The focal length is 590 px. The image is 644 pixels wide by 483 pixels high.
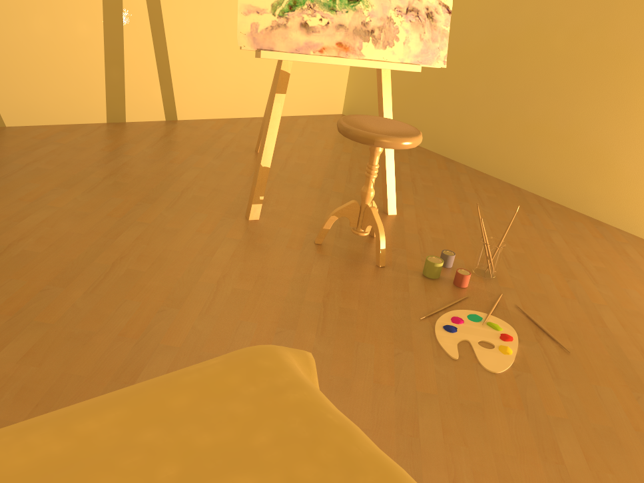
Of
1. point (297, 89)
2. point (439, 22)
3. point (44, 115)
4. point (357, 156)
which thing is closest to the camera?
point (439, 22)

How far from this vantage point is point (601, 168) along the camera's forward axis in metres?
3.38

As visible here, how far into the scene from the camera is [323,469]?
0.87 meters

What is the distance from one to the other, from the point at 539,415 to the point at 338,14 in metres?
1.80

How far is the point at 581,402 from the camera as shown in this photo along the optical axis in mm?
1821

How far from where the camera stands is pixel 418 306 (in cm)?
221

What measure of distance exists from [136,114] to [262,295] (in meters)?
2.23

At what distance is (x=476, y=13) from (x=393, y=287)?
237cm

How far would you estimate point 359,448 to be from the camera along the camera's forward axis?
91 centimetres

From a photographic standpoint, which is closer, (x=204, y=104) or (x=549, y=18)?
(x=549, y=18)

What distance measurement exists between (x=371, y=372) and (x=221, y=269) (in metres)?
0.75

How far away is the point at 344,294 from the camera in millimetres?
2206

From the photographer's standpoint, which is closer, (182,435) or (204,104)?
(182,435)

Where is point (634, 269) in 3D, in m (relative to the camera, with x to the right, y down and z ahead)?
(1.51, 0.14, 2.85)

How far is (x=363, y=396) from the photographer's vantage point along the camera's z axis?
1692 millimetres

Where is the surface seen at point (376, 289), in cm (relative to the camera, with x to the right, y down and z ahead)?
(21, 19, 228)

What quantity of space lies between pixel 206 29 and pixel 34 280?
2449mm

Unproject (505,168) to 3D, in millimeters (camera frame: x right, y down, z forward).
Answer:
(1200, -475, 3860)

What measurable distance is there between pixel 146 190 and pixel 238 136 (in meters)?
1.21

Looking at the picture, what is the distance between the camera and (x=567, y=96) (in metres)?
3.46

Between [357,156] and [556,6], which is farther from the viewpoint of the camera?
[357,156]

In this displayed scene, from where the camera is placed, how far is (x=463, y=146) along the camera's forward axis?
4083mm

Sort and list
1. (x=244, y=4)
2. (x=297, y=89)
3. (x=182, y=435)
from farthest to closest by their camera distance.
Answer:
(x=297, y=89) → (x=244, y=4) → (x=182, y=435)
